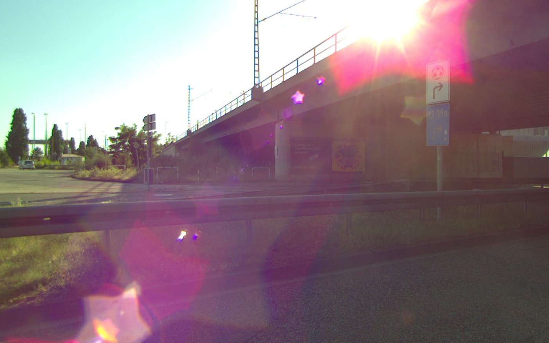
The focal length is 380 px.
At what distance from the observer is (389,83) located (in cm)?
1842

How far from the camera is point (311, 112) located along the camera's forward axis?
29.3m

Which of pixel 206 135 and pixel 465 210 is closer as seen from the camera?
pixel 465 210

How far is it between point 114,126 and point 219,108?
1793 cm

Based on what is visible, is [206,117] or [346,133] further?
[206,117]

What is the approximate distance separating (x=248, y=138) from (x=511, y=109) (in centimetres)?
4304

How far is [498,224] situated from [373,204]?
3.11 meters

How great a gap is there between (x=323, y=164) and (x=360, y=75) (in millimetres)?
12379

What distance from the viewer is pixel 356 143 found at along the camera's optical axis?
33.9 meters

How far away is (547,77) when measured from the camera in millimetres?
17513

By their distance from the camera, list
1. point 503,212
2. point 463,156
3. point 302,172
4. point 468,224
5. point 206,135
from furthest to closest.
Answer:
1. point 206,135
2. point 463,156
3. point 302,172
4. point 503,212
5. point 468,224

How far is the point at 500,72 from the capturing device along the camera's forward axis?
53.3 ft

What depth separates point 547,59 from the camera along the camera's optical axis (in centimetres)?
1432

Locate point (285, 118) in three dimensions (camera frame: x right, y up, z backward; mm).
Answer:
(828, 4128, -30725)

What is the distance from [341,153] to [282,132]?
5.89 meters

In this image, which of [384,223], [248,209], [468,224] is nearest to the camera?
[248,209]

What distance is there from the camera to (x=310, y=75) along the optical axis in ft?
79.1

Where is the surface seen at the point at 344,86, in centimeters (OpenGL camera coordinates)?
(407, 476, -2223)

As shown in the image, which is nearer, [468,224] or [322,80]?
[468,224]

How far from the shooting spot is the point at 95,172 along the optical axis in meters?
29.4

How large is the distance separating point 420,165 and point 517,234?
102ft

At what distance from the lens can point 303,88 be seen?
2541cm

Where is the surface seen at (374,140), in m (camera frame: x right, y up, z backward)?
(8.94, 2.71, -34.99)
